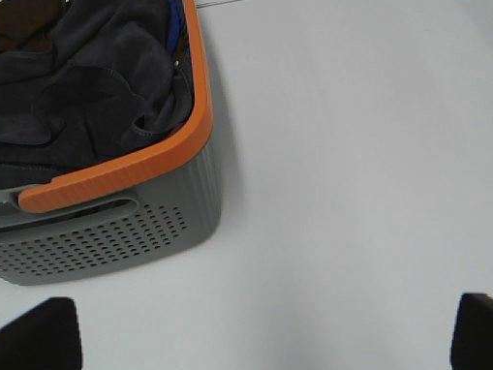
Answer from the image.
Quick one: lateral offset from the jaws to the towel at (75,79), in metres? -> 0.19 metres to the left.
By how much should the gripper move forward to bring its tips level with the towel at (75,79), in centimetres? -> 40 centimetres.
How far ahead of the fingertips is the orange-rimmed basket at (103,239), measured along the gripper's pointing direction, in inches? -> 11 inches.
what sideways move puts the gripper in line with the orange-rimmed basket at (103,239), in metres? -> 0.14 metres to the left.
